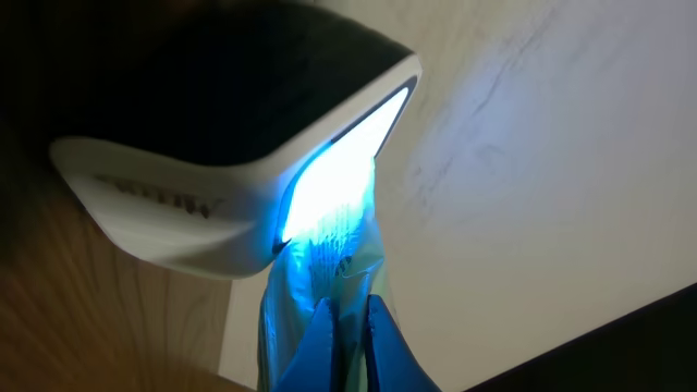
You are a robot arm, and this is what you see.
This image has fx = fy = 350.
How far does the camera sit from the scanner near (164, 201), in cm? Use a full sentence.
The scanner near (164, 201) lies at roughly 10.2 cm from the camera.

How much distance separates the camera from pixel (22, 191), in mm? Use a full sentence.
Seen from the camera, pixel (22, 191) lies at a depth of 97 mm.

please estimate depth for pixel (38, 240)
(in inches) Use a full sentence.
Along the camera's viewing axis, pixel (38, 240) is 4.4 in out.

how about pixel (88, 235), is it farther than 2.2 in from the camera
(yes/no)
yes

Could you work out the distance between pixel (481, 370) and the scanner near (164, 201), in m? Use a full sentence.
The 3D distance between pixel (481, 370) and the scanner near (164, 201) comes to 0.463 m.

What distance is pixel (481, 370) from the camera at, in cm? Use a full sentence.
Along the camera's viewing axis, pixel (481, 370) is 44.2 cm out.

